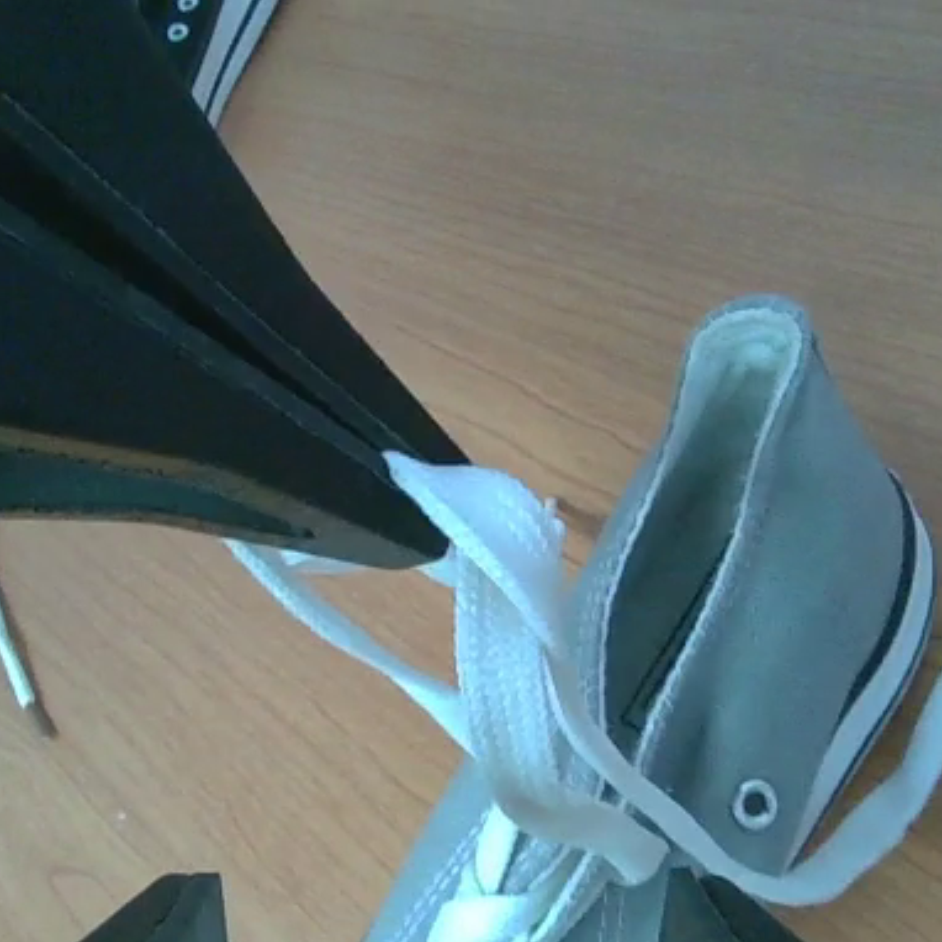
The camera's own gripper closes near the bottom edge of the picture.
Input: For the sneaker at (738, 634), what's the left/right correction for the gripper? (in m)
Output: From here, 0.051 metres to the right.
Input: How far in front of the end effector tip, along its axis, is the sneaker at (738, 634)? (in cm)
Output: Around 7.8 centimetres to go.
